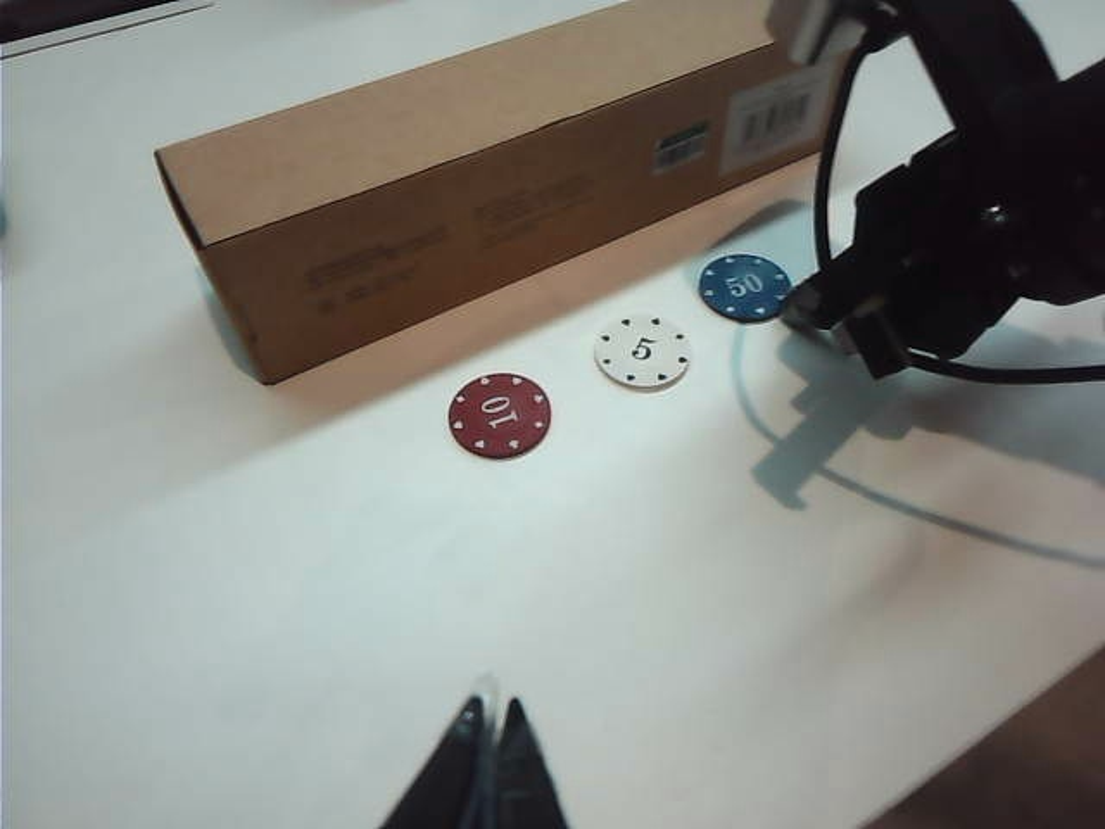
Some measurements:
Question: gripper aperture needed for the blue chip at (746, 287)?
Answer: The breadth of the blue chip at (746, 287) is about 3.6 cm.

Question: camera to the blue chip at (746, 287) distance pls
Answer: The blue chip at (746, 287) appears at a camera distance of 33.0 cm.

